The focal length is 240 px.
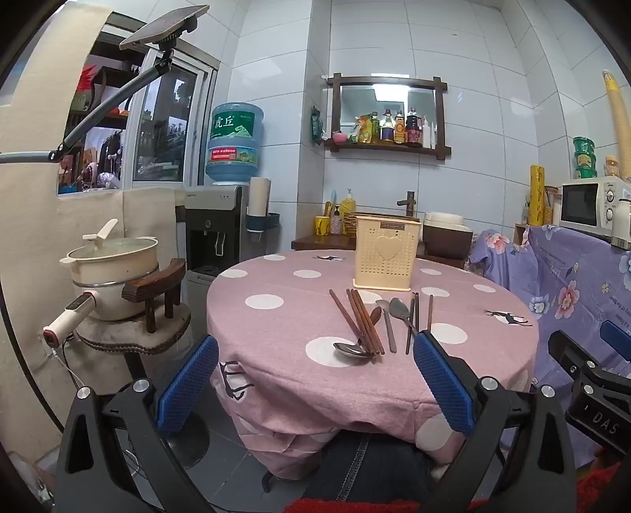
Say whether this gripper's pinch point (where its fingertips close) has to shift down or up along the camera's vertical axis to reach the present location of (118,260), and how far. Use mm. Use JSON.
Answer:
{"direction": "up", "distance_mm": 44}

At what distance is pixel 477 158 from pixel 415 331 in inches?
54.66

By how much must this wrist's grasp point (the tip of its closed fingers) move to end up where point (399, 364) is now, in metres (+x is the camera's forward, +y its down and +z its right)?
(0.134, 0.086, 0.102)

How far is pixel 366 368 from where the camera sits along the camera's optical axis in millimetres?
260

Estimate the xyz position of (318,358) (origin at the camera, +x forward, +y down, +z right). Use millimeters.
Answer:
(275, 113, 3)

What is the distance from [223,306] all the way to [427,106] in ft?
5.152

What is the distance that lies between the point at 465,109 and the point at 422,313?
146.9cm

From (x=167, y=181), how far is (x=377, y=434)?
49.69 inches

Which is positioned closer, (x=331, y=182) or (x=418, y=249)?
(x=418, y=249)

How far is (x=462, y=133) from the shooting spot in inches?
44.63

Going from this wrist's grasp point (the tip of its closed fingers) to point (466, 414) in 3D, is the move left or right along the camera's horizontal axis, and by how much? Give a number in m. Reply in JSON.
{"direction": "right", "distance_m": 0.049}

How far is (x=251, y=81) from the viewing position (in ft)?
3.521

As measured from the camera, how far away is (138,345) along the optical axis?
432 mm

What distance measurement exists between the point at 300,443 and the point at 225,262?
0.867m

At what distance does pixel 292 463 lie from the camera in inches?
13.07

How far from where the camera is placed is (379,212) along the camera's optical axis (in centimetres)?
142.5

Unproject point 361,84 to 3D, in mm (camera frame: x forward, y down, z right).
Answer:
(1237, -1175, 294)

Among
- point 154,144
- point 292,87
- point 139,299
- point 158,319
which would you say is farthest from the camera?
point 292,87

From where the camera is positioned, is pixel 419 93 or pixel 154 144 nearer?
pixel 154 144

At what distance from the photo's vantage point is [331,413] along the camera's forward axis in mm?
216

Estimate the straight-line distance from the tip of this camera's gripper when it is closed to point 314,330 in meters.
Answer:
0.221

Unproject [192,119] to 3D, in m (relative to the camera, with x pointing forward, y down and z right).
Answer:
(0.984, -0.762, -0.648)

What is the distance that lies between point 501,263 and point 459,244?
0.712 feet

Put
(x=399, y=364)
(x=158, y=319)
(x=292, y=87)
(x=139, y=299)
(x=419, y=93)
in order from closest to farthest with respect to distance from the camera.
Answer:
(x=399, y=364), (x=139, y=299), (x=158, y=319), (x=292, y=87), (x=419, y=93)

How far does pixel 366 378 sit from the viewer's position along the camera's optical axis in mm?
240

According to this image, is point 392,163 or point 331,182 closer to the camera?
point 392,163

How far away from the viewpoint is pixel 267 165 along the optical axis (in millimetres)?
1157
